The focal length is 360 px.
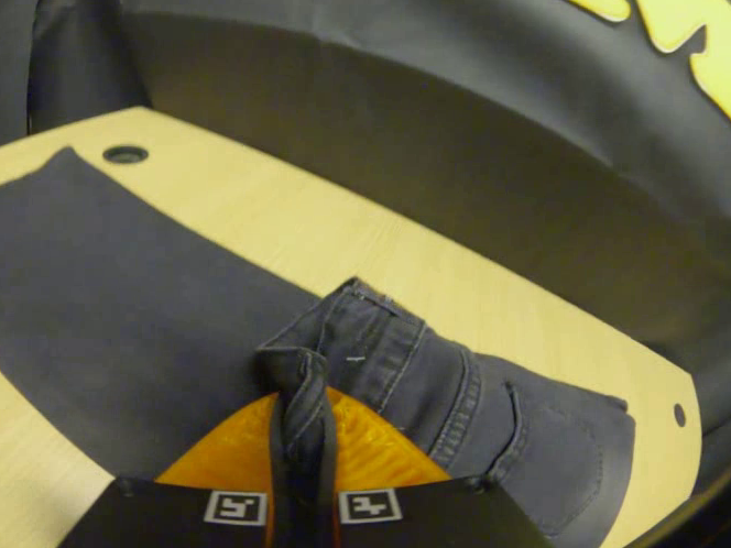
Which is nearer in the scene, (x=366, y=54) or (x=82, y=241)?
(x=82, y=241)

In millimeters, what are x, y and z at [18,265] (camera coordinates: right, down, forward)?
(-238, -1, 157)

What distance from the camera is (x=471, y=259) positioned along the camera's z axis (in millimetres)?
441

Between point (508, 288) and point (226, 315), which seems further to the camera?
point (508, 288)

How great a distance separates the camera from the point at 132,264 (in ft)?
0.689

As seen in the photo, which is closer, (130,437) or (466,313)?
(130,437)

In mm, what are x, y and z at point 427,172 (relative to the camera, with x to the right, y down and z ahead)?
(78, -136, 404)

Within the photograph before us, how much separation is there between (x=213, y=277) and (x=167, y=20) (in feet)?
1.443

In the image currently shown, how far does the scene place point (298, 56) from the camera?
13.22 inches

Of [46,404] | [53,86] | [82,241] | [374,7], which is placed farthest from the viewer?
[53,86]

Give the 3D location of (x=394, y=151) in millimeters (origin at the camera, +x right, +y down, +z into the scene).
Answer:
(39, -164, 399)

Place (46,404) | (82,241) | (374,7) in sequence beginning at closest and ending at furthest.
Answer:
(46,404), (82,241), (374,7)

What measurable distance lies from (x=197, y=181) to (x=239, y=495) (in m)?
0.365

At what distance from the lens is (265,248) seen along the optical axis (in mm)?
302

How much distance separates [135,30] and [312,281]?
0.516m

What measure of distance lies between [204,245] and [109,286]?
8.6 centimetres

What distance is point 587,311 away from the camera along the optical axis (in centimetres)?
44.5

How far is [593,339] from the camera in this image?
0.400 meters

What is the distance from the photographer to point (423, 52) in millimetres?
301

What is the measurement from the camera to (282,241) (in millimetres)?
320

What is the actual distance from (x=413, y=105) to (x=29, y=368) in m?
0.428

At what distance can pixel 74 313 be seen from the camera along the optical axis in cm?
16.1

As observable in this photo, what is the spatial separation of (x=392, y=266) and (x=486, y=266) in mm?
151
